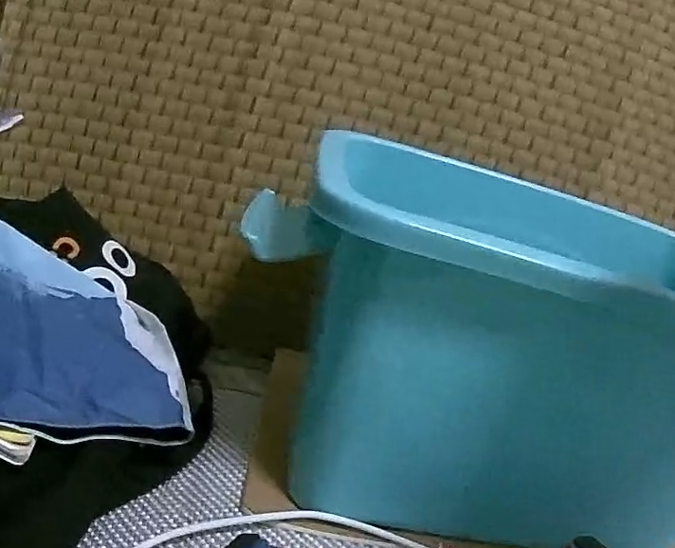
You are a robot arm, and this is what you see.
When point [334, 312] and point [38, 524] are compared by distance to the camera, the closer is point [38, 524].
When point [567, 382] and point [647, 30] are compared by distance to the camera, the closer is point [567, 382].
When point [526, 338] and point [594, 85] are compared by distance to the camera, the closer is point [526, 338].
Seen from the camera, point [648, 116] lies at a depth of 47.9 cm.
The distance separating point [648, 116] and point [526, 338] is roughly 29.1 cm.
The real-world distance between point [334, 312] and point [647, 30] is approximately 35.0 cm.
